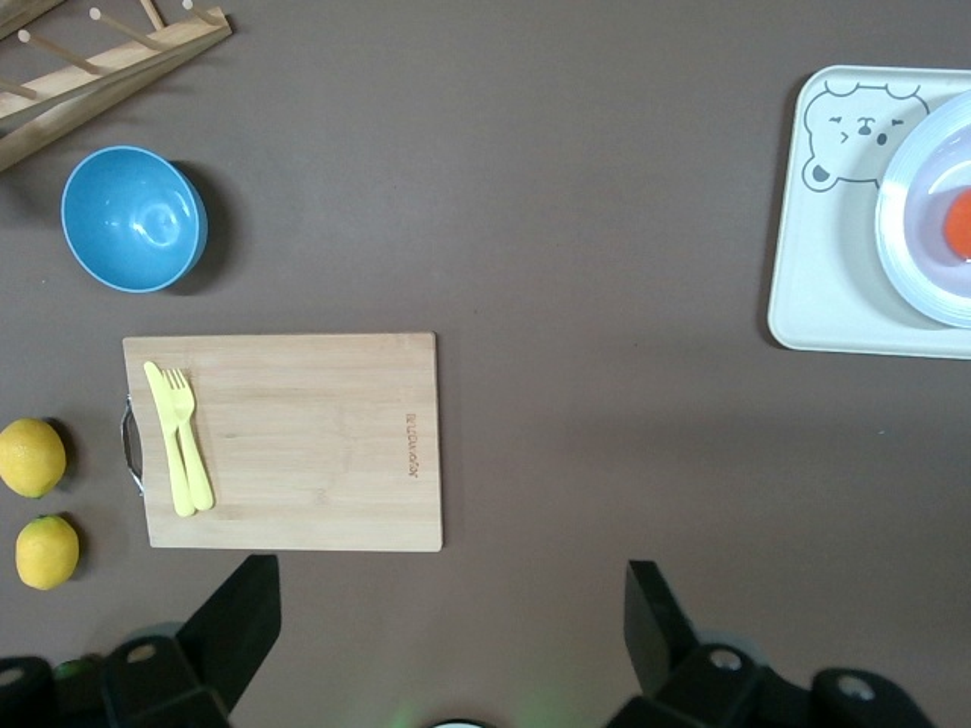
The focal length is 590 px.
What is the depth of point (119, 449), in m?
0.646
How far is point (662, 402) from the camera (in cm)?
61.2
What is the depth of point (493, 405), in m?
0.620
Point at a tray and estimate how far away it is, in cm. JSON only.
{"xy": [835, 228], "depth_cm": 57.2}
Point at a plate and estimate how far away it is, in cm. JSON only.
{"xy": [918, 228], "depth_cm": 56.7}
